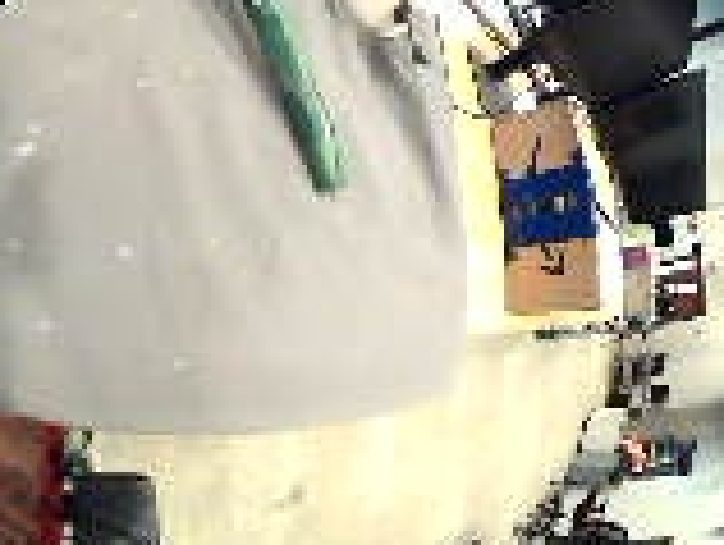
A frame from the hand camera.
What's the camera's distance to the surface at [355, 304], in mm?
323 millimetres
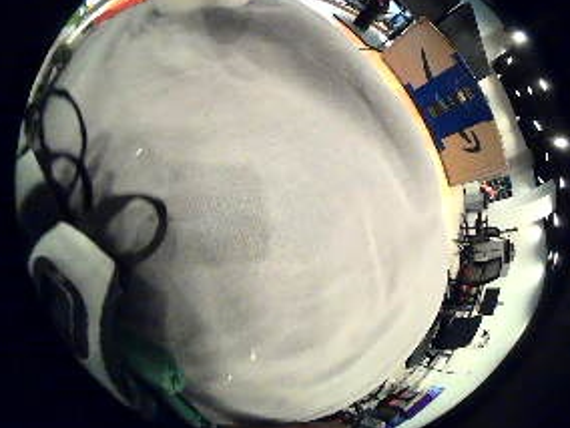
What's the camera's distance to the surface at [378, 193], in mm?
95 millimetres
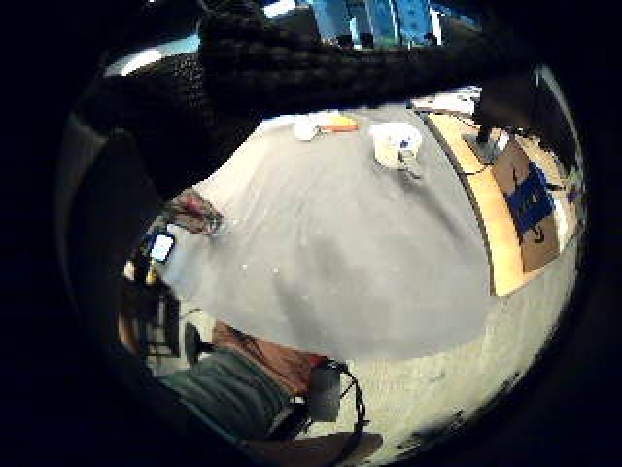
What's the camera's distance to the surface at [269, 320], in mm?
255 millimetres
